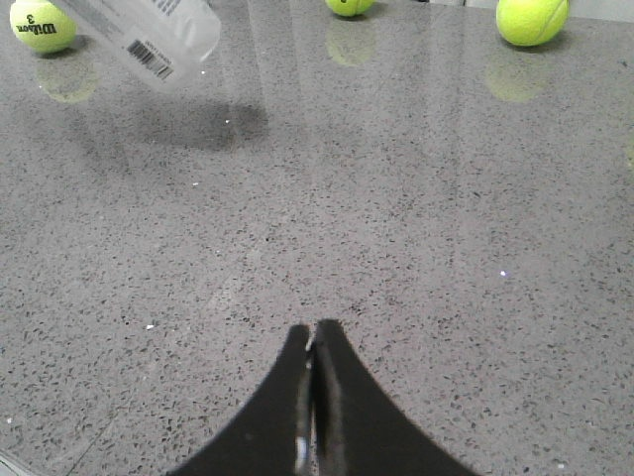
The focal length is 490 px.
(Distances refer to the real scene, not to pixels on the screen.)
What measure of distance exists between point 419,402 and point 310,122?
0.267 metres

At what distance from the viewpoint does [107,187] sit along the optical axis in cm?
38.0

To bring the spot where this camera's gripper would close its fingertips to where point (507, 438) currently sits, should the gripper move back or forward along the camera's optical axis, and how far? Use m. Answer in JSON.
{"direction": "forward", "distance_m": 0.107}

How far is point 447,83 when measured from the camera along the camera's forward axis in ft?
1.528

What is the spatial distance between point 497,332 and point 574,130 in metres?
0.219

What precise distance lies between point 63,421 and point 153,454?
52mm

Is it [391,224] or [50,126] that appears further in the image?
[50,126]

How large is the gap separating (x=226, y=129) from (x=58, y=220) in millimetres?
154

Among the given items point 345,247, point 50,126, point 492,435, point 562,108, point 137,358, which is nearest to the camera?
point 492,435

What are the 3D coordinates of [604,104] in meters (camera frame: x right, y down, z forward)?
(0.249, -0.104, 0.421)

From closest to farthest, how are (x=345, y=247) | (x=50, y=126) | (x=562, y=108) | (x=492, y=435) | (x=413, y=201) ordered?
1. (x=492, y=435)
2. (x=345, y=247)
3. (x=413, y=201)
4. (x=562, y=108)
5. (x=50, y=126)

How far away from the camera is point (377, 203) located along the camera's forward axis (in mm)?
348

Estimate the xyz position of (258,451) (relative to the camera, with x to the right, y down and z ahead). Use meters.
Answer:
(-0.008, 0.030, 0.066)

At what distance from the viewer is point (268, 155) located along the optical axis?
1.311 feet

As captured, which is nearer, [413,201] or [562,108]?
[413,201]

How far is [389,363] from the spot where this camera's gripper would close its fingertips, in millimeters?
149

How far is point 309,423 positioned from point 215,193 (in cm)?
29.9

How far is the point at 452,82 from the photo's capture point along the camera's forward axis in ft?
1.531

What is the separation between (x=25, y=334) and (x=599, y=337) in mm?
318

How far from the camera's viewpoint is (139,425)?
9.44 inches

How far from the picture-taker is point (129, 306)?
0.965 feet

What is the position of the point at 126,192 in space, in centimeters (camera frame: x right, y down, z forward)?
(-14.3, -2.6, 37.5)

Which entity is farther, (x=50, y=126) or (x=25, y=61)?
(x=25, y=61)

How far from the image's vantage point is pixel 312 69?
50.4cm

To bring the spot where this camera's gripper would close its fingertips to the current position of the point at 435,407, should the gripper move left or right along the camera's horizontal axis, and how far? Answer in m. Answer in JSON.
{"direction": "right", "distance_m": 0.056}

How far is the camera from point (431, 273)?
29.7 centimetres

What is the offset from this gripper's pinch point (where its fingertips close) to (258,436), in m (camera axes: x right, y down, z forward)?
(-0.011, -0.002, -0.046)
